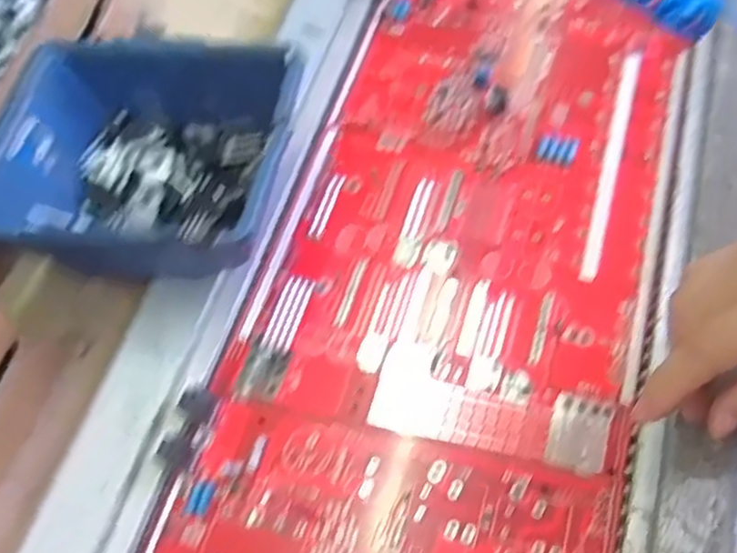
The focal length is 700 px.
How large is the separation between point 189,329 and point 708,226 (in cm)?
25.5

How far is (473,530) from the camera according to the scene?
288 mm

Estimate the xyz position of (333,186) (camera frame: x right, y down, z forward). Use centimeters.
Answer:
(-1.8, -4.8, 40.0)

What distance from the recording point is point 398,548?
11.40 inches

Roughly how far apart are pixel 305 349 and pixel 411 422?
0.067 meters

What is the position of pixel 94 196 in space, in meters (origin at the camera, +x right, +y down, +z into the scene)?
(-0.137, -0.039, 0.388)

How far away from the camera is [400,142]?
0.408 meters

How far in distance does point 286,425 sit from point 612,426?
151mm

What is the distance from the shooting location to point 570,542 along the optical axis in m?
0.277

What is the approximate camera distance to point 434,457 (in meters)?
0.309

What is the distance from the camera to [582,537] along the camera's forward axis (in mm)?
277

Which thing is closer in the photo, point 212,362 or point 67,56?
point 212,362

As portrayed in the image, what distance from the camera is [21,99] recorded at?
376 mm

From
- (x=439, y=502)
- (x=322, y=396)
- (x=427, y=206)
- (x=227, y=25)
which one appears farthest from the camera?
(x=227, y=25)

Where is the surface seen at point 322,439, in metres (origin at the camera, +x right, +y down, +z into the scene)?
(-0.021, 0.076, 0.324)

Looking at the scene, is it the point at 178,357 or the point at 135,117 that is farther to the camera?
the point at 135,117

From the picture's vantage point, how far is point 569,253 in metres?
0.352

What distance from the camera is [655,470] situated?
275 mm

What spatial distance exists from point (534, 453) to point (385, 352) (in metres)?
0.088

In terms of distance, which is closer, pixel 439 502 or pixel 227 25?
pixel 439 502

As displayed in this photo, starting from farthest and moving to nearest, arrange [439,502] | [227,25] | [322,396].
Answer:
[227,25]
[322,396]
[439,502]

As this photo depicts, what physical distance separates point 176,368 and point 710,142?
291 mm

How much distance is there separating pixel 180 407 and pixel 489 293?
0.155 metres
